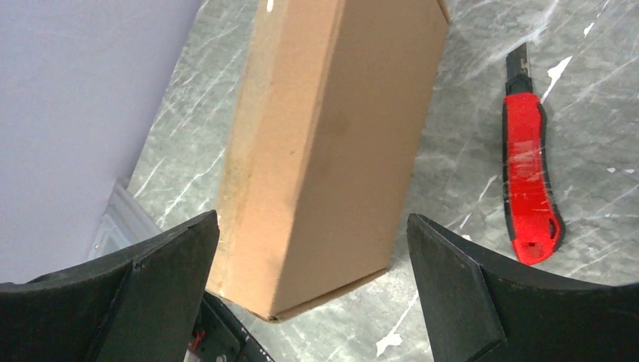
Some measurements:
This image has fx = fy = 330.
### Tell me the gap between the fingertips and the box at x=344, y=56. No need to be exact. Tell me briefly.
10 centimeters away.

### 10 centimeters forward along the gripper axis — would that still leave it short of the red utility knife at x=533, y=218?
No

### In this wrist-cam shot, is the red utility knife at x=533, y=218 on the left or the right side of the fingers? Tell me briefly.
Right, no doubt.

